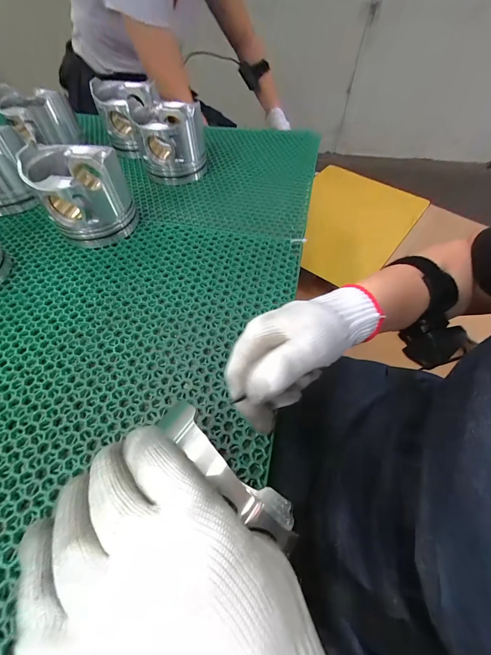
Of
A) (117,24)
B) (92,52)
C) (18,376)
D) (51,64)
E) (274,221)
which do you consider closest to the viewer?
(18,376)

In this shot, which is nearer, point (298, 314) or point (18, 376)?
point (298, 314)

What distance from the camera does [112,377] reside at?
0.283 m

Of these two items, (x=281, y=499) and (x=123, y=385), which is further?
(x=123, y=385)

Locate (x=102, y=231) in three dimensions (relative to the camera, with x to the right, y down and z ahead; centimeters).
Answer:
(-19.8, -13.3, 37.9)

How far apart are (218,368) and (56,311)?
210 millimetres

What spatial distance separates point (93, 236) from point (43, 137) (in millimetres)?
254

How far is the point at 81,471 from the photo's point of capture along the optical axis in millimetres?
238

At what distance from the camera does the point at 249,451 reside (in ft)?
0.812

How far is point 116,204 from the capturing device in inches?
14.91

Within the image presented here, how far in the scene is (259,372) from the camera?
0.560ft

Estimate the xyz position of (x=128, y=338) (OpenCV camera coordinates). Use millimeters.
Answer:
(-132, 12, 307)

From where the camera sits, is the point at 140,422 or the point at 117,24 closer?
the point at 140,422

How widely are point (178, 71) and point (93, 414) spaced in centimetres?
81.2

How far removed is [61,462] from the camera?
0.790 feet

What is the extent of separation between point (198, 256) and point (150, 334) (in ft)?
0.430

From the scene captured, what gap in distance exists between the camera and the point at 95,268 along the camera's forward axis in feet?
1.191

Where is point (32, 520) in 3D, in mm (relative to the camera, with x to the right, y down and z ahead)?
(-168, 152, 218)

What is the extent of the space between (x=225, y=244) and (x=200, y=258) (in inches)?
1.72

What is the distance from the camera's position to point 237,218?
431 mm

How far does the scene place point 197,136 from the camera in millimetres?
464

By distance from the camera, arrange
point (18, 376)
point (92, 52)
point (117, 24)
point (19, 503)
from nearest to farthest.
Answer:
point (19, 503), point (18, 376), point (117, 24), point (92, 52)

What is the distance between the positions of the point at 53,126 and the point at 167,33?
361 millimetres
